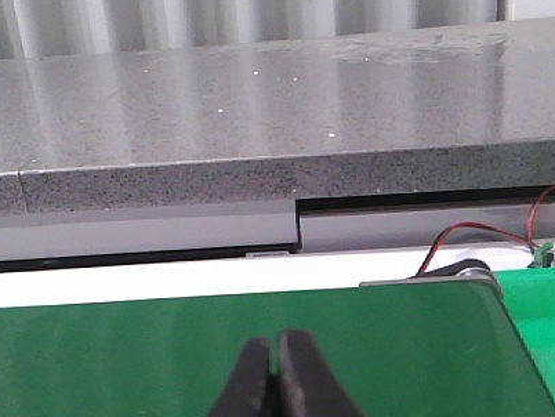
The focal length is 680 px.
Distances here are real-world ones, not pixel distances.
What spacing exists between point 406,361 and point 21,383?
0.19 m

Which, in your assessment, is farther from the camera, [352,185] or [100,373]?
[352,185]

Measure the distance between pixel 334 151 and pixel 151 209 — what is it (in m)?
0.16

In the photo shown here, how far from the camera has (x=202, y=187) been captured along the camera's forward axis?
558 millimetres

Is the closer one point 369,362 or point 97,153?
point 369,362

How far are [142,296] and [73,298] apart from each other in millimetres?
57

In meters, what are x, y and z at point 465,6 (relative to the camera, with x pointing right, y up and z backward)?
(0.280, 0.300, -1.016)

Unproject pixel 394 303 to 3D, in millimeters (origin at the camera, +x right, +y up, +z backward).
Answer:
(65, -52, -378)

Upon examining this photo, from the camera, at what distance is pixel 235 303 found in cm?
39.1

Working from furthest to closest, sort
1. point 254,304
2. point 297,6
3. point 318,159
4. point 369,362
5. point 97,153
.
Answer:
point 297,6
point 97,153
point 318,159
point 254,304
point 369,362

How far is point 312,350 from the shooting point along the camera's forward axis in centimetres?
10.4

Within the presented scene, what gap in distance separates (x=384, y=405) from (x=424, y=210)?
0.30m

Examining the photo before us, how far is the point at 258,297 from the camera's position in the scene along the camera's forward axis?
15.53 inches

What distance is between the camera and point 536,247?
553 millimetres

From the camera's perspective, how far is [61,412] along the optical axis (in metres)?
0.32

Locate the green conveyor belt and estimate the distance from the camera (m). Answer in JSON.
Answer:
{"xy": [178, 399], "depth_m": 0.318}

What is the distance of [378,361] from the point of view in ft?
1.09

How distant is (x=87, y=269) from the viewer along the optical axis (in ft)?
1.96
